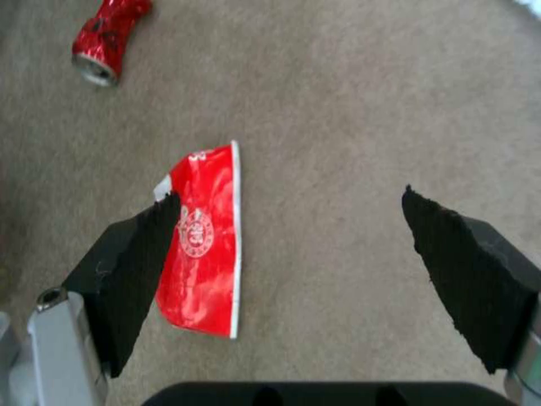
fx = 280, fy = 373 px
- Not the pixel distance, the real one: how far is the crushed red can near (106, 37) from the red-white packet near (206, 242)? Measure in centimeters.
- 23.4 centimeters
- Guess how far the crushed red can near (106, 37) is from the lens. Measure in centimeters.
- 33.9 centimeters
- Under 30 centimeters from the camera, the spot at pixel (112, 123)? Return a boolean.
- False
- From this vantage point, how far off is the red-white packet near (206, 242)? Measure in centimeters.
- 29.8 centimeters
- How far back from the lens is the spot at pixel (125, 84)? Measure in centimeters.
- 36.9 centimeters
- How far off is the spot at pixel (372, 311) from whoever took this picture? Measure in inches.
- 10.9 inches
